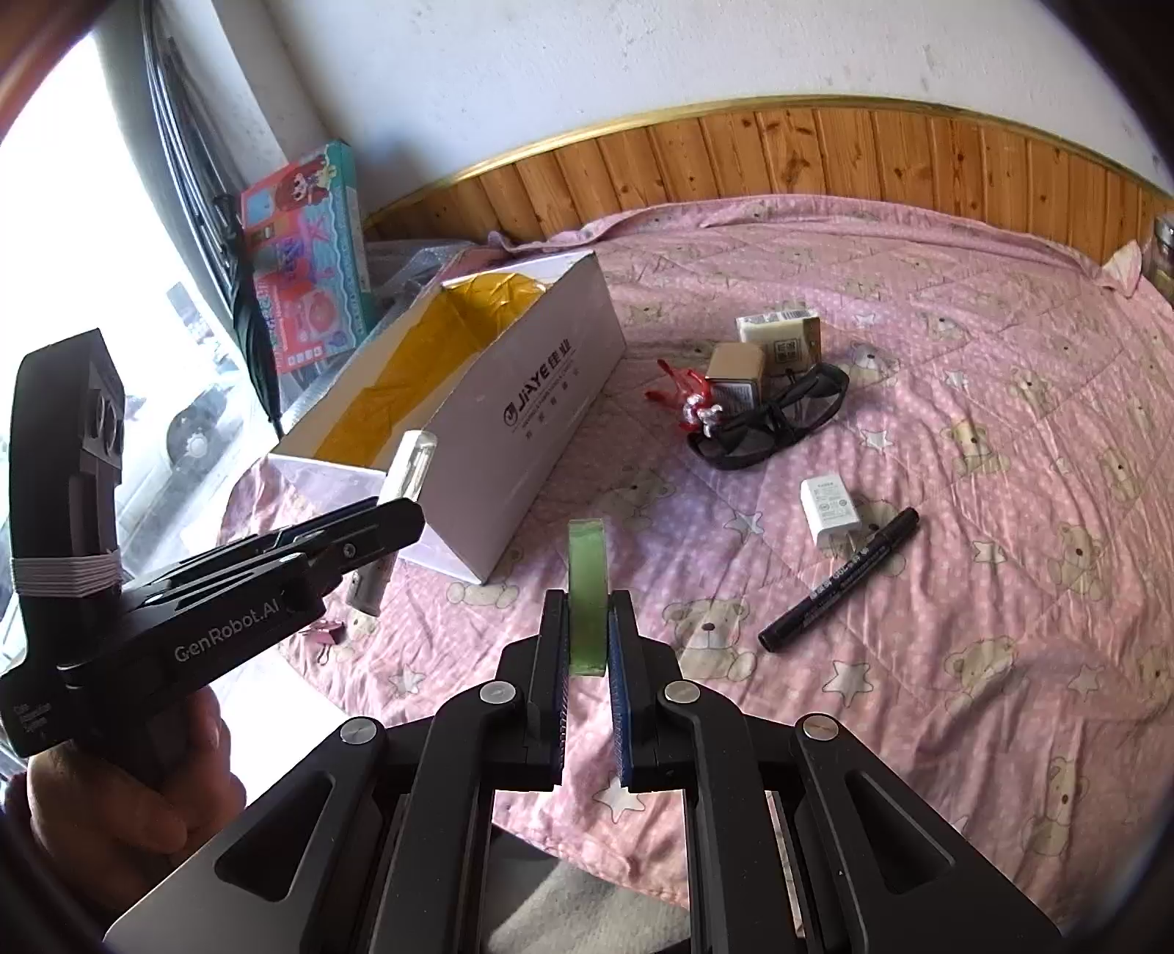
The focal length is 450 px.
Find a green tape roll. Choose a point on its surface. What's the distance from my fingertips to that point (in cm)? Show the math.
Where the fingertips would meet: pixel (585, 611), depth: about 12.9 cm
Green tape roll: pixel (585, 534), depth: about 12.6 cm
Ahead = object depth - fingertip depth = 12.6 - 12.9 = -0.3 cm
Right of the fingertips: about 0.0 cm
Down from the fingertips: about -2.3 cm
Total distance = sqrt(ahead^2 + right^2 + down^2) = sqrt((-0.3)^2 + 0.0^2 + (-2.3)^2) = 2.3 cm
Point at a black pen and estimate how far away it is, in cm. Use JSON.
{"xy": [902, 525], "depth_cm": 23.3}
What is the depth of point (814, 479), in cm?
27.1
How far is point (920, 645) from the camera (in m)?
0.19
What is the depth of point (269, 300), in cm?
77.0
